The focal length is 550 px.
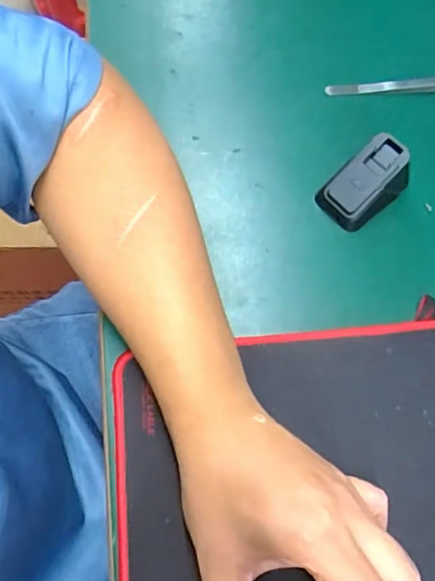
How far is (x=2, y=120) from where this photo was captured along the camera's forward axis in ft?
0.951

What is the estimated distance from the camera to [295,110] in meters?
0.436

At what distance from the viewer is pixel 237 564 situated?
28.4cm

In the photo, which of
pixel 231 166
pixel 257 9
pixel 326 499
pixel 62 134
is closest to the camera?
pixel 326 499

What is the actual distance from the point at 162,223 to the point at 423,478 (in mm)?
228

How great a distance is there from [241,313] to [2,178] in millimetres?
176

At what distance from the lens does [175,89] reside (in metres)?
0.449

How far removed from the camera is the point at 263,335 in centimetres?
38.0

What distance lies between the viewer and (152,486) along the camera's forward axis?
1.150 ft

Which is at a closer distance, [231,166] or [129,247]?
[129,247]

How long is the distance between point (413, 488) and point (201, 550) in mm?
143

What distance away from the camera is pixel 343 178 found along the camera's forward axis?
390 millimetres

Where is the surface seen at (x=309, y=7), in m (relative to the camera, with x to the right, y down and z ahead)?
(0.078, -0.240, 0.461)

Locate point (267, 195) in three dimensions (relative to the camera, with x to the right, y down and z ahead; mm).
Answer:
(38, -72, 416)

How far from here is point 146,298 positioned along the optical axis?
0.322 meters

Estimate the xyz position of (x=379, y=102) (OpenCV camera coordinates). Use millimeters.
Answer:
(130, -151, 436)

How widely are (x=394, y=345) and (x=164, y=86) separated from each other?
0.274 m

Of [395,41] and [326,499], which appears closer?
[326,499]

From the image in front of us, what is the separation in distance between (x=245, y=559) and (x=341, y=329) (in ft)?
0.535

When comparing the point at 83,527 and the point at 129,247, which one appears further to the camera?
the point at 83,527

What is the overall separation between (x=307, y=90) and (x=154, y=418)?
280 mm

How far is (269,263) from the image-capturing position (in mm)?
397

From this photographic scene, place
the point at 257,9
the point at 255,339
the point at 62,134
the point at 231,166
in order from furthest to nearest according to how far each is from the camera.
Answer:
the point at 257,9 > the point at 231,166 > the point at 255,339 > the point at 62,134
